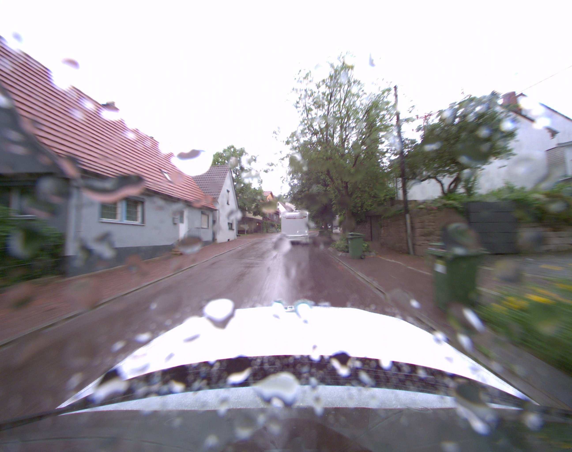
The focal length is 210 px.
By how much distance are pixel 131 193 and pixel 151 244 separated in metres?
2.41

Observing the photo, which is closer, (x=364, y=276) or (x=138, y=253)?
(x=364, y=276)

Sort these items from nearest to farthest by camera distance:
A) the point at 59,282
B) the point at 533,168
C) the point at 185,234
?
1. the point at 59,282
2. the point at 185,234
3. the point at 533,168

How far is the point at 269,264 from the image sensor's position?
8393 mm

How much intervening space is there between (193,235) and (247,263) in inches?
206

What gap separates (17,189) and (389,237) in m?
15.8

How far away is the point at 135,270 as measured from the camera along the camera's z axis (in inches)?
296

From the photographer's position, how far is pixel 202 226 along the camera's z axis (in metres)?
15.1

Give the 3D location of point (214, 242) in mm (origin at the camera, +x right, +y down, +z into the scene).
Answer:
(-5972, 1388, 16910)

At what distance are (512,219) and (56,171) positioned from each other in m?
16.7

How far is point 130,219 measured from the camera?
29.1 ft

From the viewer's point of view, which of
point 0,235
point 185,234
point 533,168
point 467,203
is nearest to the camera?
point 0,235

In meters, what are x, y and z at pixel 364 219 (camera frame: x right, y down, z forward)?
(7.34, -0.51, 21.11)

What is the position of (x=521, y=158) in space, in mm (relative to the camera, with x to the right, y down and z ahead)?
(15686, -4440, 14484)

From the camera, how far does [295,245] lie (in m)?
16.8

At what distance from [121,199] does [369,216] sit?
19016 millimetres

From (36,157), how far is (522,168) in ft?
80.9

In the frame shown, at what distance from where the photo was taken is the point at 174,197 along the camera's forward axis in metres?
11.2

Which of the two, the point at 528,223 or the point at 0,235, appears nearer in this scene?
the point at 0,235

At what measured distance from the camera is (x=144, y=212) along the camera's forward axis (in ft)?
30.8

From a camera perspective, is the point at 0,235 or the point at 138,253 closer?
the point at 0,235

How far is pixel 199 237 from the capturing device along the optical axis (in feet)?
42.6

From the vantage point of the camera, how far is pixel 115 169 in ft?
27.8
